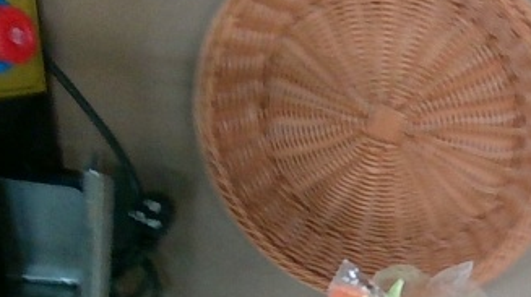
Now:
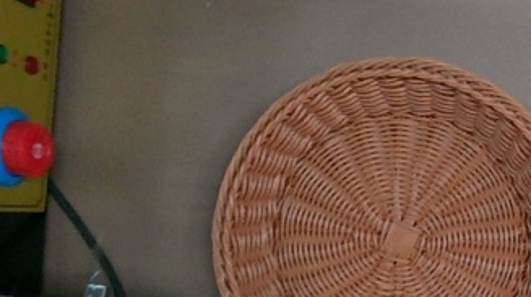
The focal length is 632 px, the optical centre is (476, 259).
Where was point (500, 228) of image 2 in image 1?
[492, 111]
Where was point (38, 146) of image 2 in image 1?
[16, 31]
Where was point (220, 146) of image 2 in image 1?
[203, 21]
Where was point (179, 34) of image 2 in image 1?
out of view
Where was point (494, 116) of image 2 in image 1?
out of view
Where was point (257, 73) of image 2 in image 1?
out of view
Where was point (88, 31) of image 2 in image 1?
out of view
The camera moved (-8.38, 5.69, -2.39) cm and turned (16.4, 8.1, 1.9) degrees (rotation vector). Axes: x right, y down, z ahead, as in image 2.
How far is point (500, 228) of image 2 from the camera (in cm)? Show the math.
Same point in image 1: (492, 111)
Lens distortion: small
With the camera's turn undone = (492, 111) rotated by (-16.4, -8.1, -1.9) degrees = (401, 295)
Shift in x = 401 - 500 = -99 px
Pixels from centre = 401 - 476 = -75 px
Depth = (focal length × move right - pixels from centre × move ahead) / shift = (632 × (-8.38) - (-75) × (-2.39)) / (-99) = (-5296.16 - 179.25) / (-99) = -5475.41 / (-99) = 55.3 cm
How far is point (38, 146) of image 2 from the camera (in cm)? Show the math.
Same point in image 1: (16, 31)
Lens distortion: small
With the camera's turn undone = (16, 31) rotated by (-16.4, -8.1, -1.9) degrees = (-108, 223)
Shift in x = -108 - 38 = -146 px
Pixels from centre = -108 - 476 = -584 px
Depth = (focal length × move right - pixels from centre × move ahead) / shift = (632 × (-8.38) - (-584) × (-2.39)) / (-146) = (-5296.16 - 1395.76) / (-146) = -6691.92 / (-146) = 45.8 cm
